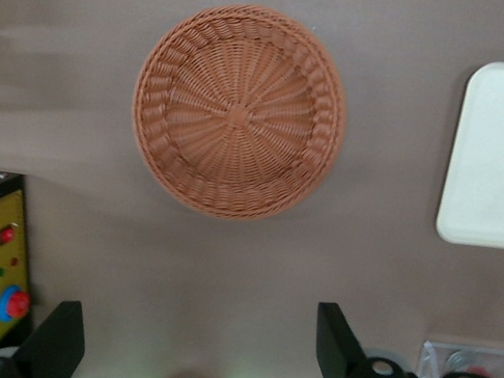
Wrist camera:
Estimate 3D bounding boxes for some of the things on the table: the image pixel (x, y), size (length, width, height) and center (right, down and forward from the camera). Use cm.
round wicker basket: [239, 111], [28.2, 28.2, 5.9], [-1.9, -10.4, 57.4] cm

